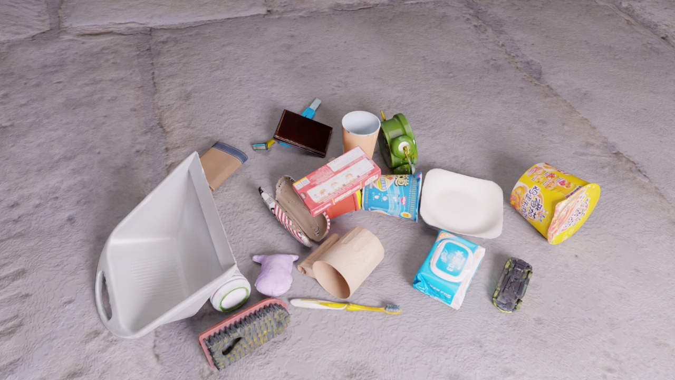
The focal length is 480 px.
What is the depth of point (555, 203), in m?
0.882
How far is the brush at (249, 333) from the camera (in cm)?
76.5
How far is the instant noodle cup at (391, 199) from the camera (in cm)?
95.1
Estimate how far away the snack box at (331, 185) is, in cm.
90.4
